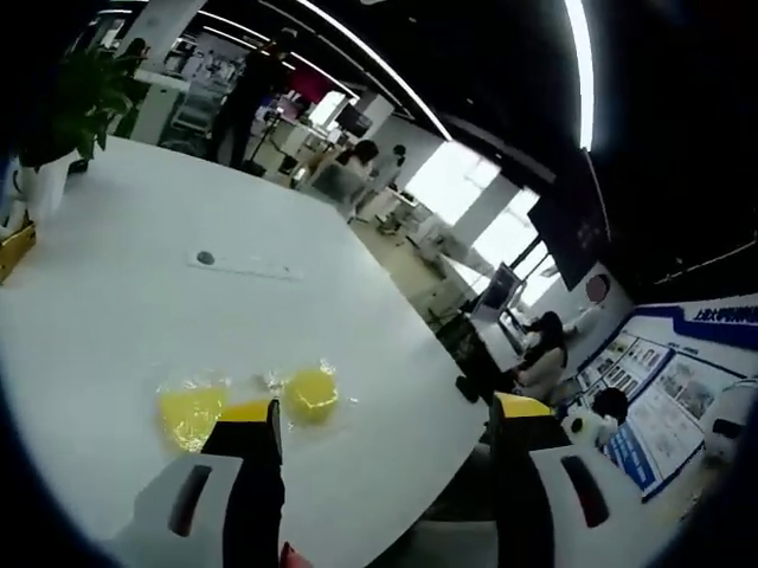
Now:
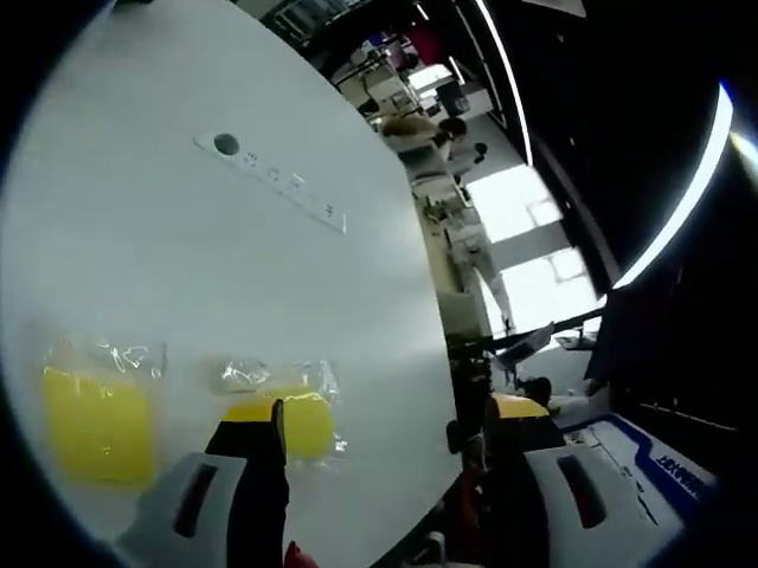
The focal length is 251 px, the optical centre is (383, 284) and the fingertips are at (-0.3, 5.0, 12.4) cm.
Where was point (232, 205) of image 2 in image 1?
[228, 291]
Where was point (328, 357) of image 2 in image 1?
[325, 356]
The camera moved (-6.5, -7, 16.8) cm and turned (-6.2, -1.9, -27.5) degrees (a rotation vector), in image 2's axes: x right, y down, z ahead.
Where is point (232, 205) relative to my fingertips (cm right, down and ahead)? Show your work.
Match in image 1: (228, 291)
Lens distortion: too large to triangulate
Depth by eye: about 24.4 cm
Right of the camera: about -17.6 cm
Down from the camera: about -9.2 cm
From the fingertips = (right, down, depth) - fingertips = (-17.6, -9.2, 24.4) - (-0.3, 5.0, 12.4) = (-17.3, -14.2, 12.0) cm
Between the fingers? no
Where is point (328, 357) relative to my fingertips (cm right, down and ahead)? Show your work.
Match in image 1: (325, 356)
Lens distortion: small
With the camera's turn undone = (325, 356) rotated by (6.2, 1.9, 27.5) degrees = (315, 296)
Disparity in y = 296 - 357 = -61 px
Pixels from centre = 296 - 284 = 12 px
Depth = (focal length * move down - pixels from centre * move ahead) / disparity = (251 * (-7) - 12 * 16.8) / (-61) = (-1757 - 201.6) / (-61) = -1958.6 / (-61) = 32.1 cm
Right of the camera: about -7.4 cm
Down from the camera: about 9.9 cm
From the fingertips = (right, down, depth) - fingertips = (-7.4, 9.9, 32.1) - (-0.3, 5.0, 12.4) = (-7.1, 4.9, 19.7) cm
Between the fingers? no
